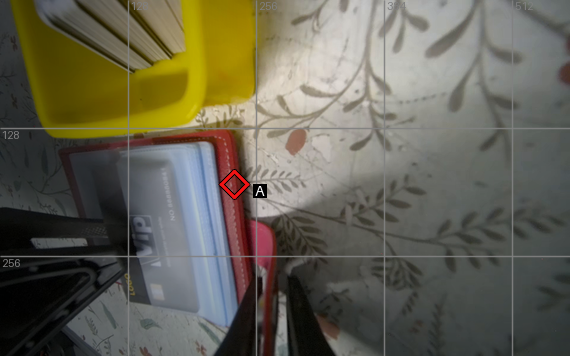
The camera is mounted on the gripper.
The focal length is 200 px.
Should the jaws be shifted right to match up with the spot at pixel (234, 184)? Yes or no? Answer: no
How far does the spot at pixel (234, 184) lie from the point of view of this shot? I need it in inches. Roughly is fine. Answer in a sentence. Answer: The estimated depth of the spot at pixel (234, 184) from the camera is 4 inches.
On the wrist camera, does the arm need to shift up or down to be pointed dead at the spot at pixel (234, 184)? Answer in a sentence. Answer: From the wrist cam's viewpoint, getting the tool on the spot at pixel (234, 184) means going up.
